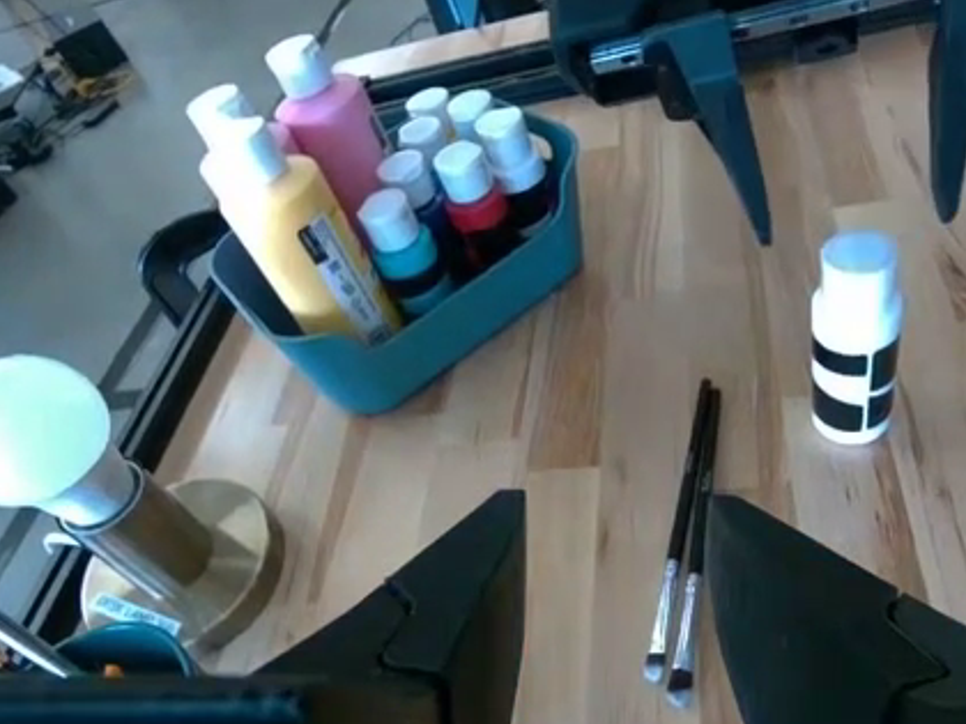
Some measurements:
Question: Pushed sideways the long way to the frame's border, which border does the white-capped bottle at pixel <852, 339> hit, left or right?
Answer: left

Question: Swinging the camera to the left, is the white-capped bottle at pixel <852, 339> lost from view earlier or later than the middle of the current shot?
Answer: earlier

